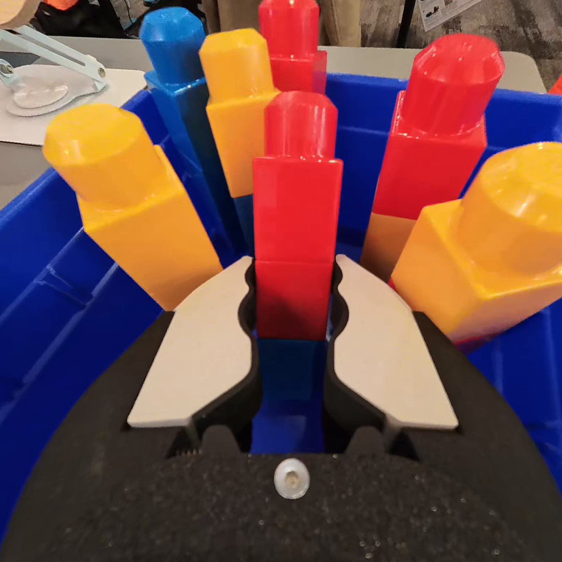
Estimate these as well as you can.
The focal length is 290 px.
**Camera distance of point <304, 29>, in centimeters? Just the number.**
12.2

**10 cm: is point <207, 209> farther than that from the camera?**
yes

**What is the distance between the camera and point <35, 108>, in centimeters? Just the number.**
35.7

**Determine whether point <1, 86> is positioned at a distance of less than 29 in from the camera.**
yes

